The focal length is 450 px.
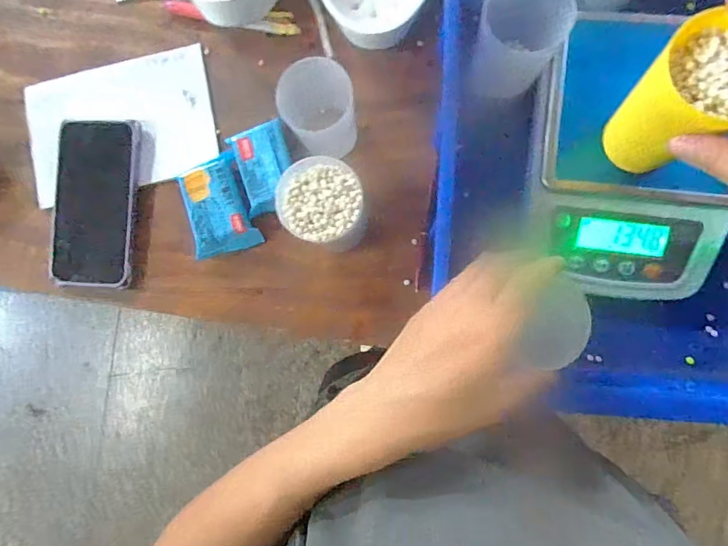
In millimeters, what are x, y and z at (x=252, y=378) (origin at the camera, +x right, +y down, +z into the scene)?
(-327, 312, 1334)

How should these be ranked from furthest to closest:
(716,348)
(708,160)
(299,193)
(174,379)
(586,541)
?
1. (174,379)
2. (716,348)
3. (299,193)
4. (708,160)
5. (586,541)

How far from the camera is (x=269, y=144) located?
16.43 inches

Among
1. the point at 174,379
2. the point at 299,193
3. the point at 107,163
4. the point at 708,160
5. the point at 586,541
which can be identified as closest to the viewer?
the point at 586,541

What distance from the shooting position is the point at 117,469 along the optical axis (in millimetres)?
1356

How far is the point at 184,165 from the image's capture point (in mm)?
437

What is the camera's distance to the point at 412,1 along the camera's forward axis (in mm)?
405

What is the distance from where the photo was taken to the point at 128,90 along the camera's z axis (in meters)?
0.445

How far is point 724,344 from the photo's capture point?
37.3 cm

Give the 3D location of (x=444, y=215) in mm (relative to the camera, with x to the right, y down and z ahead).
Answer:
(57, -41, 320)

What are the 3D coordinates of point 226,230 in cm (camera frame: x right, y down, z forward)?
(-12.4, -3.9, 41.0)

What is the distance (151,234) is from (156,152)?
0.081 meters

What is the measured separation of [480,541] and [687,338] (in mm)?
285

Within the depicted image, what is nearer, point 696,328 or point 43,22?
point 696,328

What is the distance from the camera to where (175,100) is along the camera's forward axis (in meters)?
0.442

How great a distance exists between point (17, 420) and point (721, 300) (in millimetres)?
1819

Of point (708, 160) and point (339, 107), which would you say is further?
point (339, 107)

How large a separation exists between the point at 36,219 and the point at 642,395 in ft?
1.957

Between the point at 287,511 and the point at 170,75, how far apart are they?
408 millimetres

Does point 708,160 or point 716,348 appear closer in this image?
point 708,160

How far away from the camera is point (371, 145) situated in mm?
434

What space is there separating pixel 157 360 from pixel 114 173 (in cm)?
105.6

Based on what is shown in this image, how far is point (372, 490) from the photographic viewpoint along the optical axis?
0.267 metres
